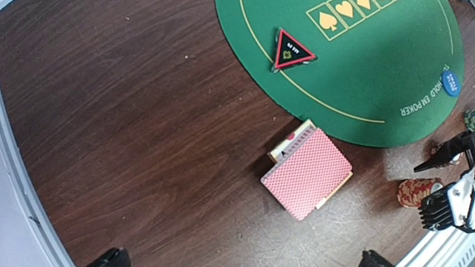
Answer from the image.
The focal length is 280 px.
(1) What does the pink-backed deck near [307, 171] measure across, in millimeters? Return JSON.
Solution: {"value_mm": 94}
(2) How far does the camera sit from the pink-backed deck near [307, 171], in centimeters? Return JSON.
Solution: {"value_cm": 30.8}
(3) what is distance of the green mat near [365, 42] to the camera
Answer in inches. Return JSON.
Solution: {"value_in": 15.2}
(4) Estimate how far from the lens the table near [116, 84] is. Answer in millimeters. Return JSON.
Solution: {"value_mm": 342}
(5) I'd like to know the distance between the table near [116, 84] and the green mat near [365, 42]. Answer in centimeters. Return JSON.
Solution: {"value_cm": 36.6}
